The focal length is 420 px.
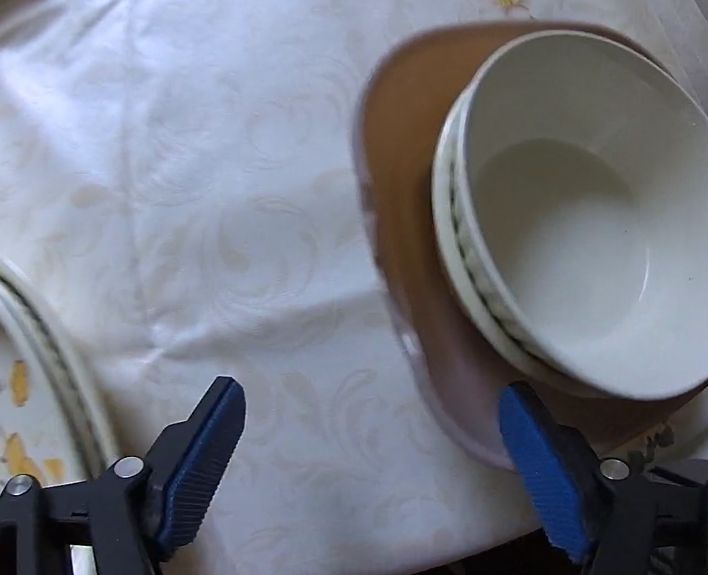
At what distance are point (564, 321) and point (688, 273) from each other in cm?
5.4

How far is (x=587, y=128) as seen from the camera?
0.426 feet

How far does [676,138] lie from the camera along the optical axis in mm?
112

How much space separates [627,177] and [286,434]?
6.75 inches

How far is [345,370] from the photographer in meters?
0.166

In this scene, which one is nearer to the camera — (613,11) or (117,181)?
(117,181)

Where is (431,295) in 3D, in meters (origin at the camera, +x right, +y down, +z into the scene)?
(0.021, 0.002, 0.114)

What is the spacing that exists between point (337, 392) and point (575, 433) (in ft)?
0.335

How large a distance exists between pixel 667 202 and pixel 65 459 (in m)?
0.243

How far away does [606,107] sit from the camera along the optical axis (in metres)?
0.121

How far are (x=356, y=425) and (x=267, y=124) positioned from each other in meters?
0.135

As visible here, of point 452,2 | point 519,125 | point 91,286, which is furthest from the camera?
point 452,2

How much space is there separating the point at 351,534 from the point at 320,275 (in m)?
0.113

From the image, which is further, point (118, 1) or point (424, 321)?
point (118, 1)

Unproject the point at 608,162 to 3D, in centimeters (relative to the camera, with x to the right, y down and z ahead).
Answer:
(9.8, -4.8, 13.5)

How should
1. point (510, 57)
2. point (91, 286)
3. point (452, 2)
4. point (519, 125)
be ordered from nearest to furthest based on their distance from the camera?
point (510, 57), point (519, 125), point (91, 286), point (452, 2)

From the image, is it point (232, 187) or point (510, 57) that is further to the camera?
point (232, 187)

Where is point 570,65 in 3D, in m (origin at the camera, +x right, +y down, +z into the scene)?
(0.071, -0.074, 0.110)

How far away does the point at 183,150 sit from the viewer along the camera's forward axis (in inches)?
6.71

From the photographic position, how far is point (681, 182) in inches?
4.60

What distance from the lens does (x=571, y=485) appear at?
65 mm

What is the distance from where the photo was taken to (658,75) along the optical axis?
103 millimetres

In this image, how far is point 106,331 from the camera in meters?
0.161
